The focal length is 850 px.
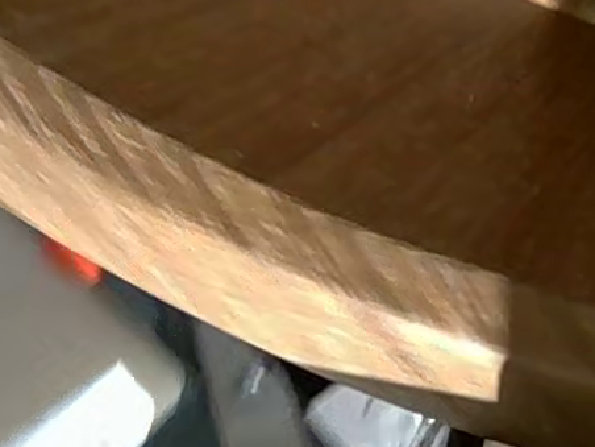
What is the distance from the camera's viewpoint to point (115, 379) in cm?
25.6

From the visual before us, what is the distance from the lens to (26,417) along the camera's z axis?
0.229 m

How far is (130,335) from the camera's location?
0.891ft

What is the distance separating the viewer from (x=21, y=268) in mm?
268
